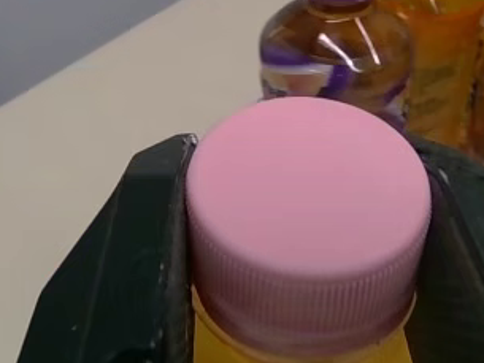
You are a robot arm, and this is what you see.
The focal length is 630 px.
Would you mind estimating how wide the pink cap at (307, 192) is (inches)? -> approx. 1.1 inches
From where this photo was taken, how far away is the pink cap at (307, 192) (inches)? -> approx. 3.1 inches
